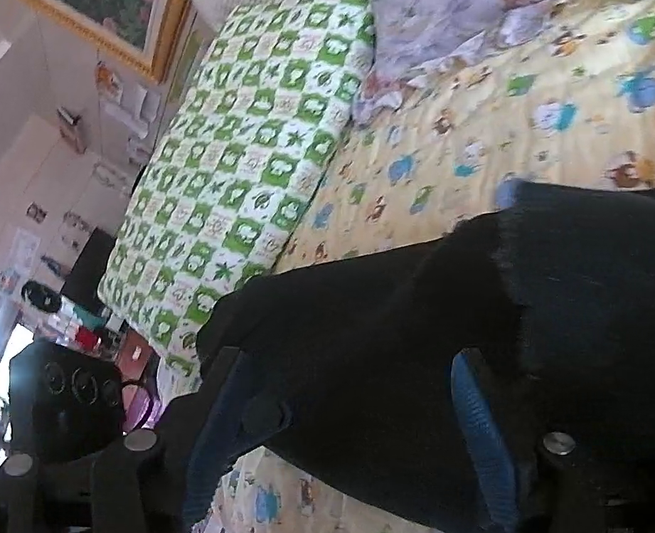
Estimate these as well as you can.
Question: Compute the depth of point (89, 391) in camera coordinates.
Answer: 24.0 centimeters

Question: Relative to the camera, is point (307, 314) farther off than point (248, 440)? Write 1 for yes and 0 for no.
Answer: 1

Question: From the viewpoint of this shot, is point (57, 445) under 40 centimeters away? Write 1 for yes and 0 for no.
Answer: 1

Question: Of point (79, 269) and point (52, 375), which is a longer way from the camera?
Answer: point (79, 269)

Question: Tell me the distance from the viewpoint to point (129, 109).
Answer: 188.3 centimeters

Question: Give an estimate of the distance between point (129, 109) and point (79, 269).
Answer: 130.7 centimeters

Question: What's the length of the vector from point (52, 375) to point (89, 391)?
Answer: 3.3 centimeters

